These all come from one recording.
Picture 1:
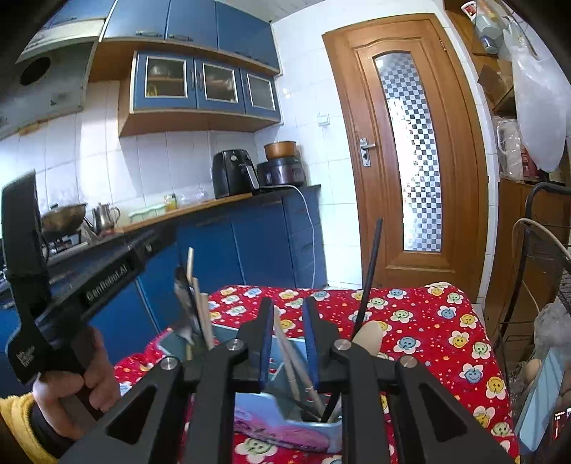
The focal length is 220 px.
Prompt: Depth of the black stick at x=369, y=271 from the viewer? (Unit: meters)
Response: 0.15

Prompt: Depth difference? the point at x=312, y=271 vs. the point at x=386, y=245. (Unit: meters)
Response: 0.20

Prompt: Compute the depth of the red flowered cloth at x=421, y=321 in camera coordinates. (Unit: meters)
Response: 0.29

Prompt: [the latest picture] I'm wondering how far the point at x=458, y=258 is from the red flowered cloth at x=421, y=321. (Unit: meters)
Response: 1.11

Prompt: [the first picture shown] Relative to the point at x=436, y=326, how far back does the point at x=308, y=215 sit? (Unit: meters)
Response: 1.15

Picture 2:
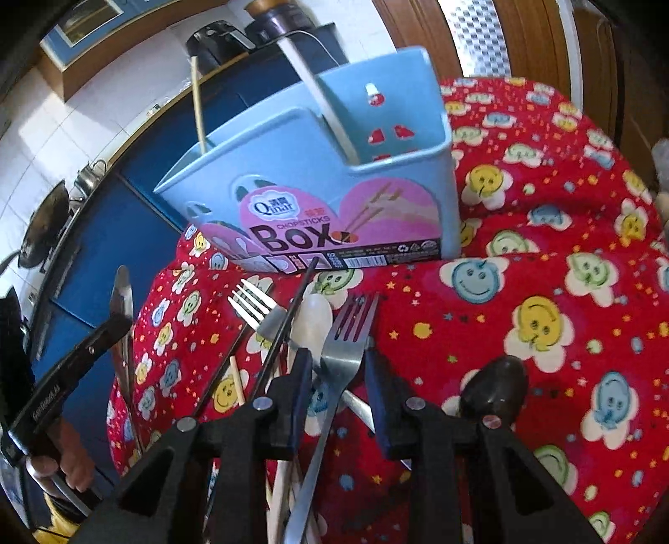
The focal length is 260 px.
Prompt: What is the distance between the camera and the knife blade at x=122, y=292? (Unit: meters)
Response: 0.15

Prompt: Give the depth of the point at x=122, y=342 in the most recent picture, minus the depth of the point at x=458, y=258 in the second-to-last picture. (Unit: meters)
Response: -0.89

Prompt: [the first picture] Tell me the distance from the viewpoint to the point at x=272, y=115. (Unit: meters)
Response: 1.39

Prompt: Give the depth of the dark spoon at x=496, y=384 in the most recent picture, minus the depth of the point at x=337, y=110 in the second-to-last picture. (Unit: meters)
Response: -1.12

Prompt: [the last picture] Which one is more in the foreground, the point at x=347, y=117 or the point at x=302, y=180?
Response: point at x=302, y=180

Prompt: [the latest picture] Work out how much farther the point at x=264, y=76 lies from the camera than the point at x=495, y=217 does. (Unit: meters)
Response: 0.53

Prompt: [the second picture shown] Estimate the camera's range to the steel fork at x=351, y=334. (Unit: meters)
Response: 0.13

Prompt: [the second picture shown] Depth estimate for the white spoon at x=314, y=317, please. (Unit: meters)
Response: 0.15

